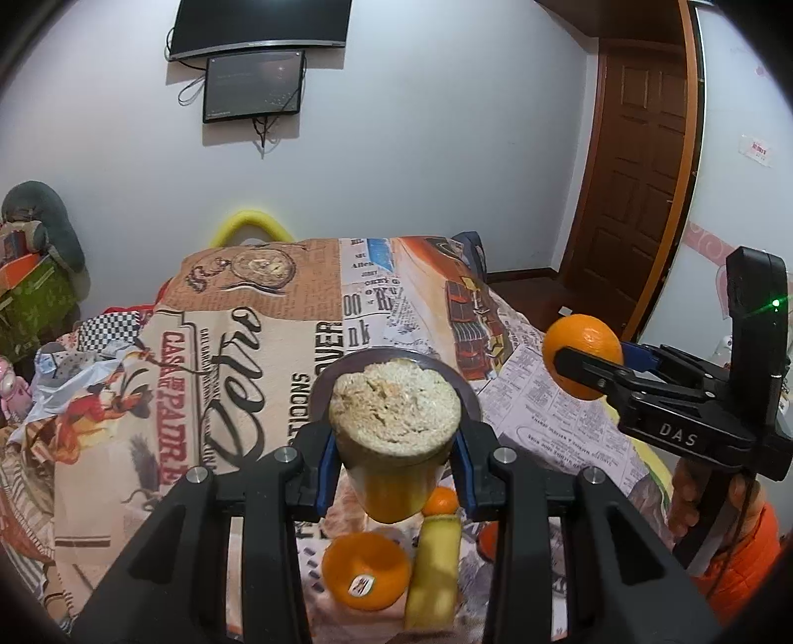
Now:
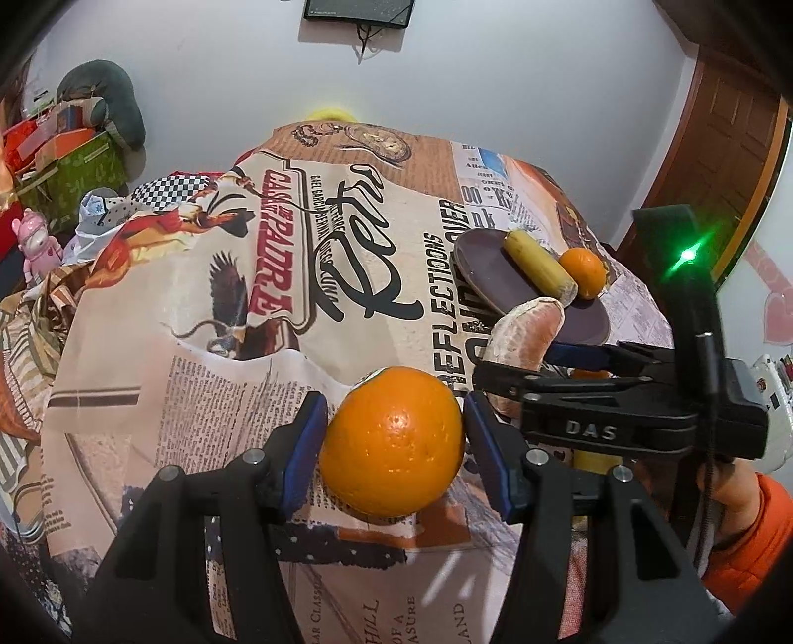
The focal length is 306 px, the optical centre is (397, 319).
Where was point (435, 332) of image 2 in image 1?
hidden
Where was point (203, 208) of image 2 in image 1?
[117, 393]
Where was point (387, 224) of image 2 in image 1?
[261, 373]
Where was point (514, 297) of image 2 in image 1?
hidden
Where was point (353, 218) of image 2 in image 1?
[228, 380]
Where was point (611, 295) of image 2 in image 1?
[500, 380]
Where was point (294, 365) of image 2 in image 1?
hidden
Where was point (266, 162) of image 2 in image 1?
[164, 322]
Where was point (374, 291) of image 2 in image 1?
[244, 453]
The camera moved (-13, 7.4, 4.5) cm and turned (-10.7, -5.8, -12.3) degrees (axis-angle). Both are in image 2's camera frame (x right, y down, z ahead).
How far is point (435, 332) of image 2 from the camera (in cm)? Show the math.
Match in image 1: hidden, so can't triangulate
Depth by eye ≈ 23.1 cm
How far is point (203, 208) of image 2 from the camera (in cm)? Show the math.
Match in image 1: (117, 393)
Lens distortion: too large to triangulate
Depth by eye ≈ 23.2 cm
